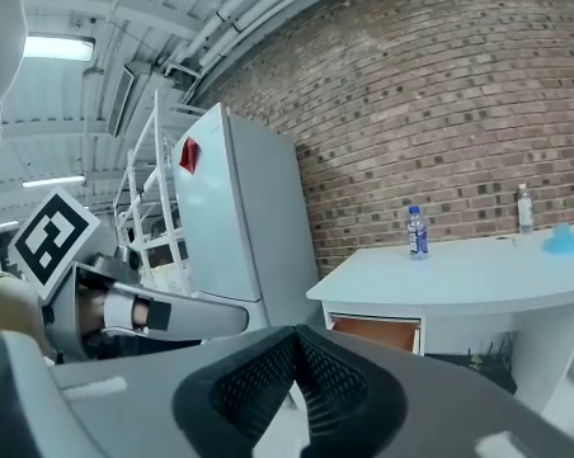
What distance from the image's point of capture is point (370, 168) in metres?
0.960

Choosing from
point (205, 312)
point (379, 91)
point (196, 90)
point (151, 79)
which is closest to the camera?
point (205, 312)

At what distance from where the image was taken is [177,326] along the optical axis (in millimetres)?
102

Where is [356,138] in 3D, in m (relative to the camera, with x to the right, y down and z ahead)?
(0.381, -0.506, 0.978)

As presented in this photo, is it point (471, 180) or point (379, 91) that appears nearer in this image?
point (471, 180)

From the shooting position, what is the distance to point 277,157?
0.994m

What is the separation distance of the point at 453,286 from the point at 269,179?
84.2 centimetres

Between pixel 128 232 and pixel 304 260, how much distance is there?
3622 millimetres

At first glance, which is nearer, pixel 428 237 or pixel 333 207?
pixel 428 237

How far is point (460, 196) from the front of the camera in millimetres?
709

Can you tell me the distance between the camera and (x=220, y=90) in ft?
5.283

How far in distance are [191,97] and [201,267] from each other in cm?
191.1

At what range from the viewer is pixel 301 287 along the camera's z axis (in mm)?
1031

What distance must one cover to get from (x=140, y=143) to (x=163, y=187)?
728 mm

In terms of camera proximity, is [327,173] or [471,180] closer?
[471,180]

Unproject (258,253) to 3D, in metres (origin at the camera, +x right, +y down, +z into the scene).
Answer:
(-0.121, 0.101, 0.802)

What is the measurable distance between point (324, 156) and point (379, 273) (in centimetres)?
77.5

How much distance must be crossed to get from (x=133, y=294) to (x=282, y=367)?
0.317 ft

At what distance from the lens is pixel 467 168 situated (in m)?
0.667

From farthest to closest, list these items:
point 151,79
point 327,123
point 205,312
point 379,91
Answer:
point 151,79
point 327,123
point 379,91
point 205,312

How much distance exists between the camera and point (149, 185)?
1.195 meters

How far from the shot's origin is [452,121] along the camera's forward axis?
0.666 m

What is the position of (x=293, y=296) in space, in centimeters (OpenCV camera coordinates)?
(3.5, 35.0, 96.2)
